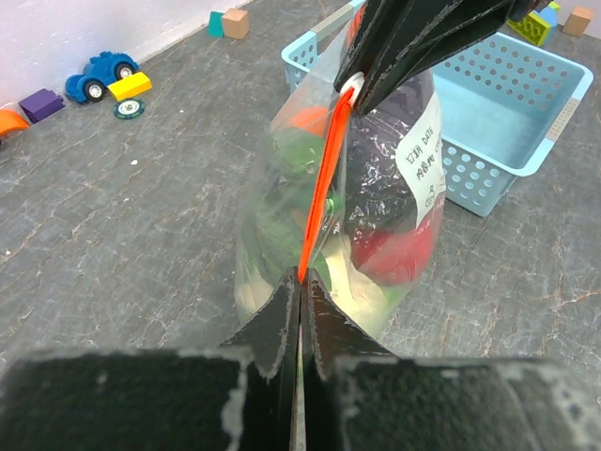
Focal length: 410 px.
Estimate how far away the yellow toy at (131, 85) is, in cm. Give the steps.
True size: about 5.0 cm
Opposite edges: (112, 94), (147, 78)
Size in pixels = sqrt((147 - 112)^2 + (94 - 78)^2) = 38 px
Depth = focal length * true size / size in pixels = 410 * 5.0 / 38 = 53.9 cm
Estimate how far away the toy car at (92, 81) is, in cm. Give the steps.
True size: about 9.3 cm
Opposite edges: (71, 98), (126, 54)
Size in pixels = sqrt((126 - 71)^2 + (98 - 54)^2) = 70 px
Depth = focal length * true size / size in pixels = 410 * 9.3 / 70 = 54.5 cm
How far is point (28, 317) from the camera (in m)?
0.367
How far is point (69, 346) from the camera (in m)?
0.353
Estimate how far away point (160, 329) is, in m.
0.363
